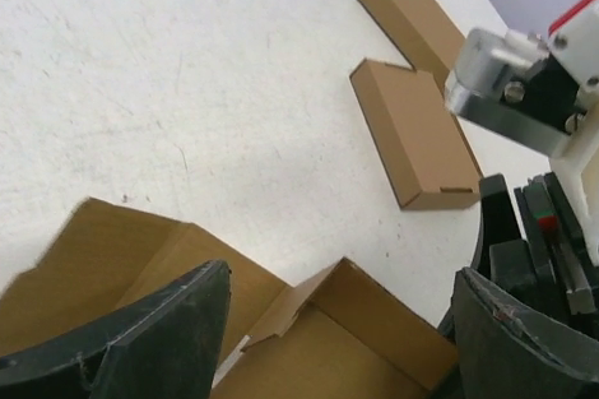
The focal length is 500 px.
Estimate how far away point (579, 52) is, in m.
0.139
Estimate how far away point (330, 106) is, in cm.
40.3
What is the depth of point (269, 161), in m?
0.340
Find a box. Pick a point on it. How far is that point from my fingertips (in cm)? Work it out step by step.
Where the fingertips would meet: pixel (338, 276), depth ~ 14.9 cm
Box: pixel (432, 171), depth ~ 39.2 cm
Ahead = object depth - fingertip depth = 39.2 - 14.9 = 24.3 cm
Right of the fingertips ~ 6.5 cm
Down from the fingertips ~ -5.4 cm
Total distance = sqrt(ahead**2 + right**2 + down**2) = sqrt(24.3**2 + 6.5**2 + (-5.4)**2) = 25.7 cm
